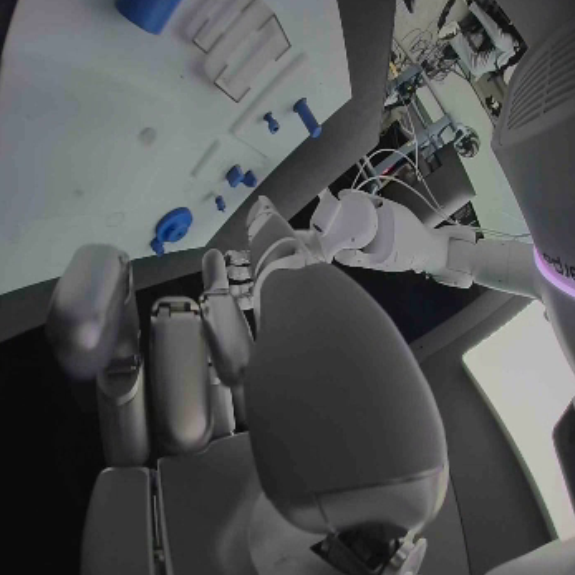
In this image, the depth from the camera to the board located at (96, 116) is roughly 10.5 cm.
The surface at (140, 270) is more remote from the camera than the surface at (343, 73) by 9.5 cm.
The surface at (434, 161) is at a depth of 133.3 cm.
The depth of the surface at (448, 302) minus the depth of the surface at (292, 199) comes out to 194.6 cm.
